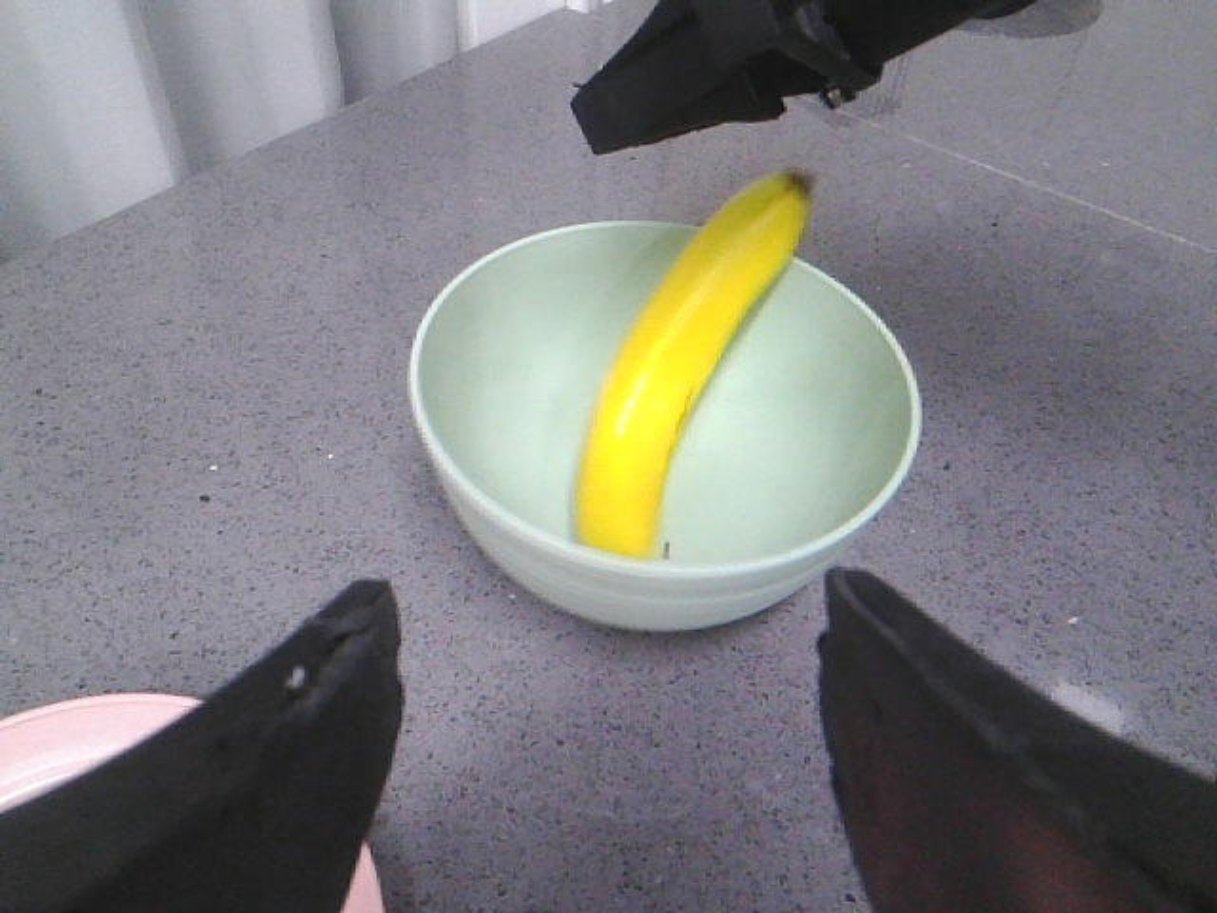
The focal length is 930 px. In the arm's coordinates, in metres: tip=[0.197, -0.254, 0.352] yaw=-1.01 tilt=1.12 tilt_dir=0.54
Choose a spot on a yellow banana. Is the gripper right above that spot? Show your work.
Yellow banana: pixel (676, 356)
Where the gripper would land: below the picture
Error right in the picture ~ 0.040 m
Error up in the picture ~ 0.222 m
Picture right, in the arm's axes = (cos(yaw), sin(yaw)) = (cos(-1.01), sin(-1.01)) = (0.532, -0.847)
Picture up, in the arm's axes = (-sin(yaw), cos(yaw)) = (0.847, 0.532)
Move = error right * picture right + error up * picture up = 0.040 * (0.532, -0.847) + 0.222 * (0.847, 0.532) = (0.209, 0.084) m
Goal = tip + move = (0.197, -0.254) + (0.209, 0.084) = (0.406, -0.170) m
Length of the move = sqrt(0.209**2 + 0.084**2) = 0.225 m
Lined up (within 0.02 m)? 0.225 >= 0.02, so no
